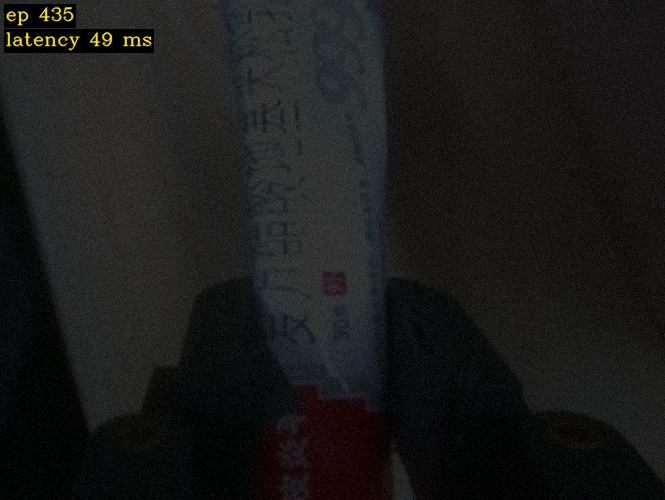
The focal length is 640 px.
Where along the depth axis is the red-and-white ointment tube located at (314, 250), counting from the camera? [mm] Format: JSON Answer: {"value_mm": 89}
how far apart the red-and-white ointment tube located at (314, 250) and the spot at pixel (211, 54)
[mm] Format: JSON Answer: {"value_mm": 93}
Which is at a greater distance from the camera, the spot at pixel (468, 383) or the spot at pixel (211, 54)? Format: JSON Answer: {"value": "spot at pixel (211, 54)"}
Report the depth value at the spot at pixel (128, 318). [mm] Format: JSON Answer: {"value_mm": 148}
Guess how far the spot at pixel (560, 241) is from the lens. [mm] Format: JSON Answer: {"value_mm": 164}
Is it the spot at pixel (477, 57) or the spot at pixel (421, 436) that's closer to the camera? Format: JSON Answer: {"value": "spot at pixel (421, 436)"}
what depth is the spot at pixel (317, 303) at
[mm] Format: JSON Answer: {"value_mm": 89}
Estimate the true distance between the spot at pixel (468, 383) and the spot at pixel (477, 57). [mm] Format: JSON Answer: {"value_mm": 119}
